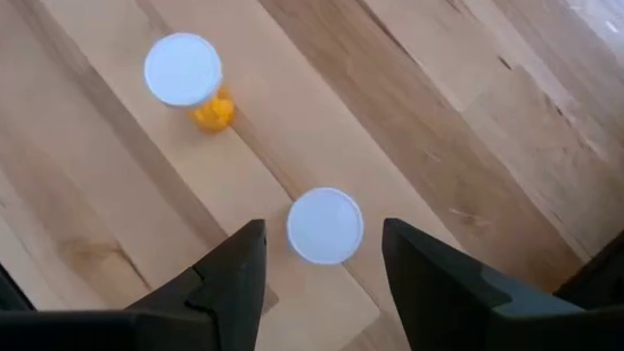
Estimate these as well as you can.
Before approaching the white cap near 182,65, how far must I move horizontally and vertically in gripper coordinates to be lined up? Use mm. Left by 50 millimeters, up by 45 millimeters.
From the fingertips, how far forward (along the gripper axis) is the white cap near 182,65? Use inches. 1.4 inches.
